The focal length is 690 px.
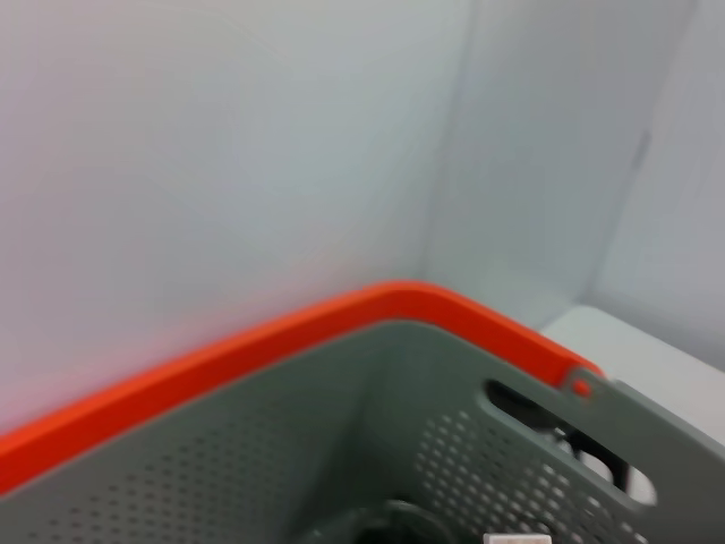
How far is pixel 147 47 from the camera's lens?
0.28m

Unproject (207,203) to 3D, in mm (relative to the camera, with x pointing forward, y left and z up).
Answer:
(340, 72, 36)

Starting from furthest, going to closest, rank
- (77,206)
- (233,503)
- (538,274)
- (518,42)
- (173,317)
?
(538,274) > (518,42) > (233,503) > (173,317) > (77,206)

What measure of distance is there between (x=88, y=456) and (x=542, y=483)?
0.26 m

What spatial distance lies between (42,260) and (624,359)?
2.006ft

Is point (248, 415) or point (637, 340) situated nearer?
point (248, 415)

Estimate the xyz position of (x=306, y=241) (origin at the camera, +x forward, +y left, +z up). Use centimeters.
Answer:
(40.8, 2.9, 2.0)

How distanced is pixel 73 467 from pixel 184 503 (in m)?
0.09

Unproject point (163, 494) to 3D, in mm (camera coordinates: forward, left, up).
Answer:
(363, 100, -114)

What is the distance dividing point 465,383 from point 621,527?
118mm

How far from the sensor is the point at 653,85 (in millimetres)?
699

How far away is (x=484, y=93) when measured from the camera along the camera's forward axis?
1.563ft

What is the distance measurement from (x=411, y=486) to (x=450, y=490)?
0.03 metres

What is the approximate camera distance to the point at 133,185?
1.000 ft

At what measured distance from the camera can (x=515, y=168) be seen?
56.1 cm

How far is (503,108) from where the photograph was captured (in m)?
0.50

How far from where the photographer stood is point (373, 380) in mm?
459

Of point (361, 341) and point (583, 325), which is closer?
point (361, 341)

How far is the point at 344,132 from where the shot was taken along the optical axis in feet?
1.28

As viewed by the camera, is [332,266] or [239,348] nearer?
[239,348]

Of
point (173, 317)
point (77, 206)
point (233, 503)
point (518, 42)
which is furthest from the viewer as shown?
point (518, 42)

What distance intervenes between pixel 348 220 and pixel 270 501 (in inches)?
7.27

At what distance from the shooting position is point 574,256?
0.75 meters
